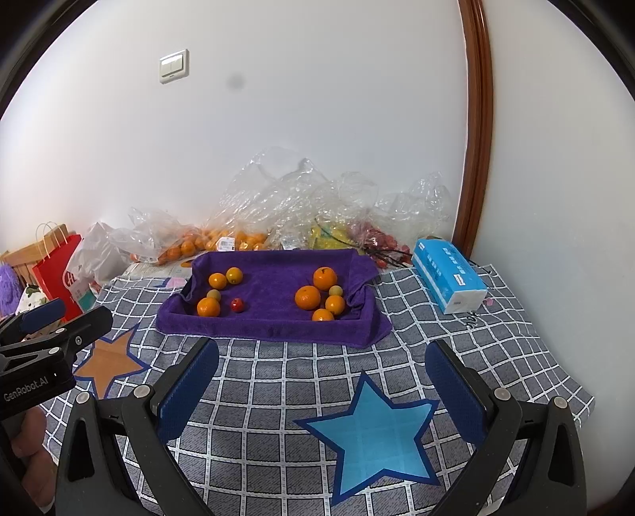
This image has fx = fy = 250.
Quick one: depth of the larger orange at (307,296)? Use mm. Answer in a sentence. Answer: The distance from the camera to the larger orange at (307,296) is 389 millimeters.
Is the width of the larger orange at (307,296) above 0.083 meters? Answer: no
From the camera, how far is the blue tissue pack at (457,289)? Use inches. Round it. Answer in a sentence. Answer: The distance from the camera to the blue tissue pack at (457,289) is 14 inches.
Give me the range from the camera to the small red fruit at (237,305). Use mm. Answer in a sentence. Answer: The distance between the lens and the small red fruit at (237,305) is 389 millimeters.
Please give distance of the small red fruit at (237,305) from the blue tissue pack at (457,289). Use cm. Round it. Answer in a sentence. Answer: Between the small red fruit at (237,305) and the blue tissue pack at (457,289), the distance is 36 centimeters.
